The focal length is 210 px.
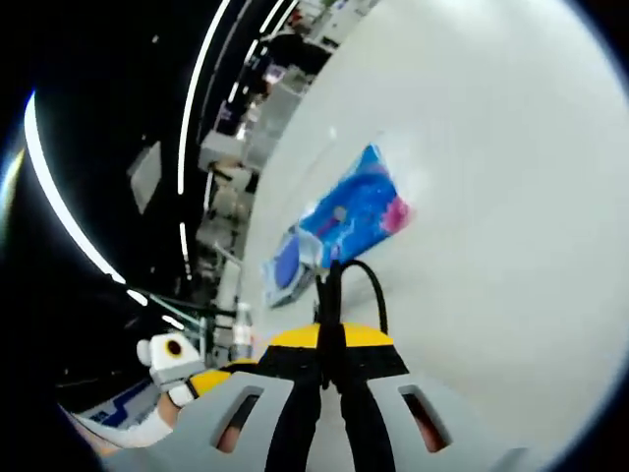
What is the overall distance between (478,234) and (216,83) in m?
5.300

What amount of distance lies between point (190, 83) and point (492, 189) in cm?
457.4

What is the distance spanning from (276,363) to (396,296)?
0.350ft

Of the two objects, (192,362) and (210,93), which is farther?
(210,93)

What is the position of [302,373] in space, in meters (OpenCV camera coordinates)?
(-0.009, 0.054, 0.065)

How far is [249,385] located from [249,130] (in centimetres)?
388.0

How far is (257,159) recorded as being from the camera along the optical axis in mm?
2538

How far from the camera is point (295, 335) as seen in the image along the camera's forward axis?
9.2cm

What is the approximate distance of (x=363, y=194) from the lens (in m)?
0.194

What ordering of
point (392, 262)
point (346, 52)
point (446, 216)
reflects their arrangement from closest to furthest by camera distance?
point (446, 216) → point (392, 262) → point (346, 52)

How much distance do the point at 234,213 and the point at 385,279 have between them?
200.24 inches

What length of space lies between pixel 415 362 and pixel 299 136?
62.2cm

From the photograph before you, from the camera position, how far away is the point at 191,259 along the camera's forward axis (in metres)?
4.499

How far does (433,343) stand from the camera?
0.349 feet

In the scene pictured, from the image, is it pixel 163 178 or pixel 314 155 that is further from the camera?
pixel 163 178

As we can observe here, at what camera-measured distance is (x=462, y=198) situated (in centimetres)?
11.8

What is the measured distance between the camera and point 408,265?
0.480 ft

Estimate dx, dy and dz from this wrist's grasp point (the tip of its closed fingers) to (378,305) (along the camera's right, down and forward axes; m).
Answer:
(0.030, 0.004, 0.026)

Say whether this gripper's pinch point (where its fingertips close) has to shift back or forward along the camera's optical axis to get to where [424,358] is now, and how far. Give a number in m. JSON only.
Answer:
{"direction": "back", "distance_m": 0.020}

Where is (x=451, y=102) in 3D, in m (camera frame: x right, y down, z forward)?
(0.110, -0.113, 0.134)

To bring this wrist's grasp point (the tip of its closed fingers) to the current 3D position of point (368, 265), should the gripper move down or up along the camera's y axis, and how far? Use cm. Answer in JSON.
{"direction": "up", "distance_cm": 2.4}

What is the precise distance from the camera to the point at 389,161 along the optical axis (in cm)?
19.5

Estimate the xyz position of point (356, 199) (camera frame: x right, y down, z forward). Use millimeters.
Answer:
(29, -31, 202)

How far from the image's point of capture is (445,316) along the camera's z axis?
0.351 ft

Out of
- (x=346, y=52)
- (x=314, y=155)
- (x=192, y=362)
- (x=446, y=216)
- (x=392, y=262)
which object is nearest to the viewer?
(x=446, y=216)

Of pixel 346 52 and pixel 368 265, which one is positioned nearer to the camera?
pixel 368 265

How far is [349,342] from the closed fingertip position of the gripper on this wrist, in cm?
4.2
